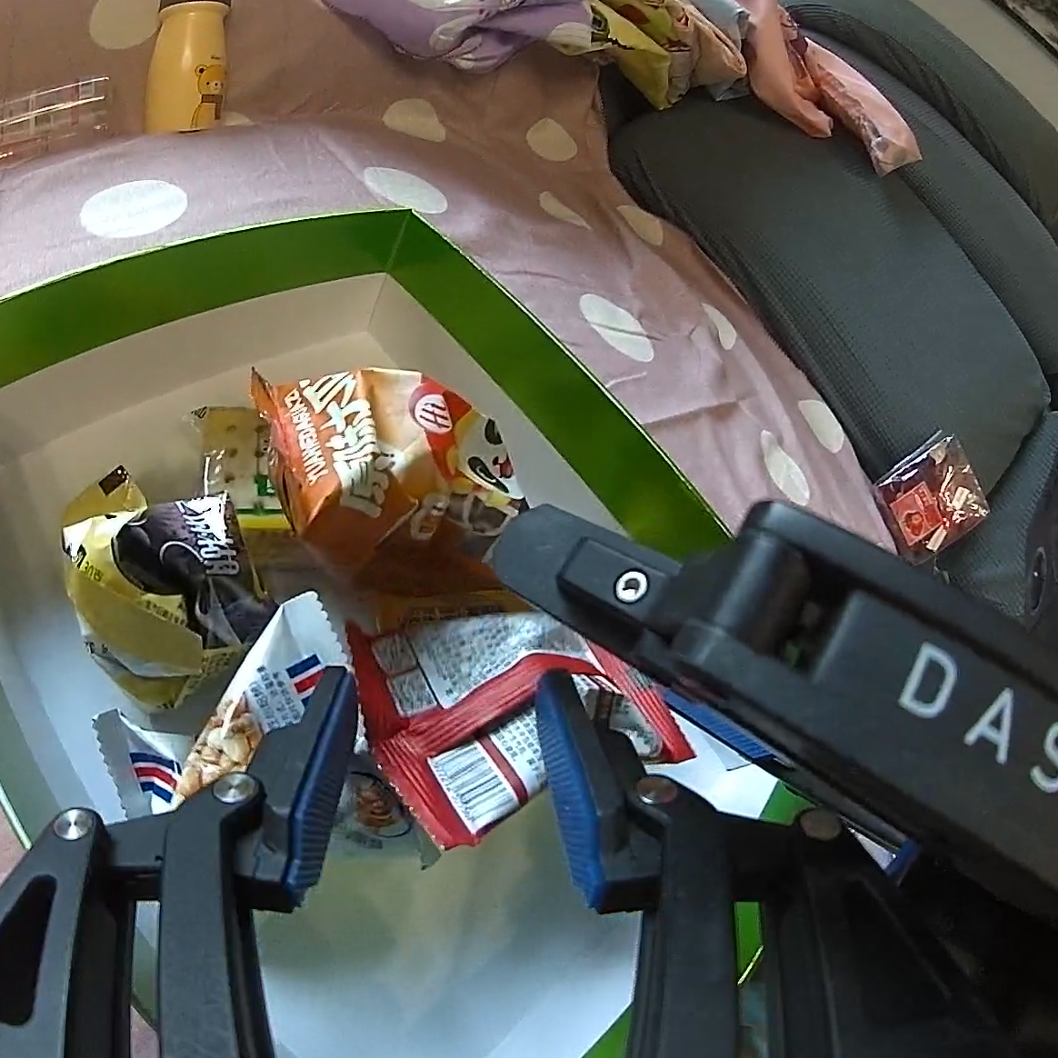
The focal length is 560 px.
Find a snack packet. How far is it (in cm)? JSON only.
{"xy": [396, 480], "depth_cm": 12.8}
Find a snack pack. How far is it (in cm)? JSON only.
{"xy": [164, 586], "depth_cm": 11.3}
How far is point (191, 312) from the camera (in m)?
0.170
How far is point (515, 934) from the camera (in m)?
0.146
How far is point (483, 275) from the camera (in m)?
0.189
